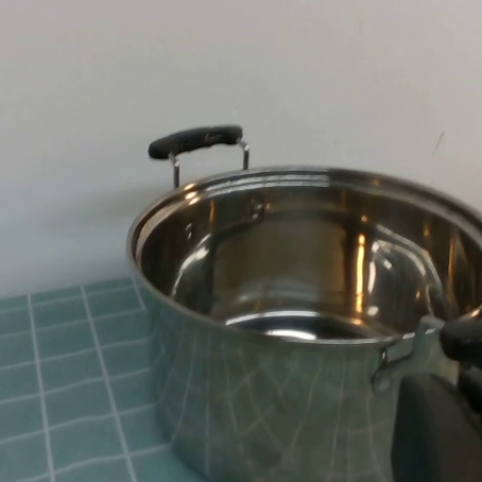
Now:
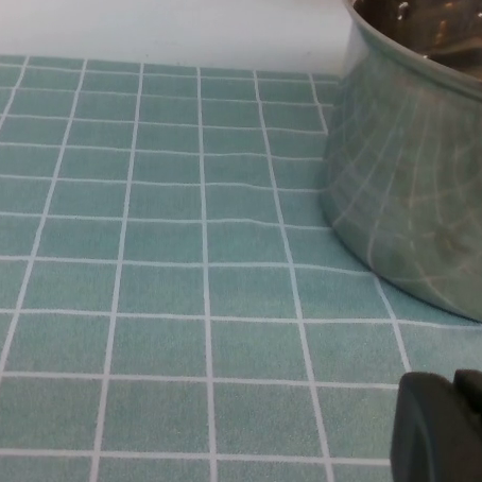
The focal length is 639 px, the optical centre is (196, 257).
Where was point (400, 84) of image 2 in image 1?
[184, 332]
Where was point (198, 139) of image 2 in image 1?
[36, 377]
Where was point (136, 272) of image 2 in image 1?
out of view
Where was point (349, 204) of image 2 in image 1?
[178, 426]
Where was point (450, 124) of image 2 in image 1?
[231, 361]
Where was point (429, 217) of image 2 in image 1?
[242, 433]
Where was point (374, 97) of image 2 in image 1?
[169, 340]
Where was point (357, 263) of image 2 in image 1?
[199, 478]
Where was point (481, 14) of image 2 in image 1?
[253, 218]
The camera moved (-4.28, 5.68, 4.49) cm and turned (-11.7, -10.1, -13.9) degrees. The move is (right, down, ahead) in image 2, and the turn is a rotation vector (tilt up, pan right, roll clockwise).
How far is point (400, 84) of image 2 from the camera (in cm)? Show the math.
Same point in image 1: (184, 332)
Lens distortion: small
With the camera's turn undone = (184, 332) rotated by (11.7, 10.1, 13.9) degrees = (295, 211)
Shift in y = 211 − 84 = 127 px
Pixels from centre = 211 − 257 = -46 px
Depth = (focal length × move down − pixels from centre × move ahead) ÷ shift = (639 × 5.68 − (-46) × 4.49) ÷ 127 = (3629.52 − (-206.54)) ÷ 127 = 3836.06 ÷ 127 = 30.2 cm
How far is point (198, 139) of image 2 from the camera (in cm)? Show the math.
Same point in image 1: (36, 377)
Lens distortion: small
With the camera's turn undone = (36, 377) rotated by (11.7, 10.1, 13.9) degrees = (145, 218)
Shift in y = 218 − 139 = 79 px
Pixels from centre = 218 − 257 = -39 px
Depth = (focal length × move down − pixels from centre × move ahead) ÷ shift = (639 × 5.68 − (-39) × 4.49) ÷ 79 = (3629.52 − (-175.11)) ÷ 79 = 3804.63 ÷ 79 = 48.2 cm
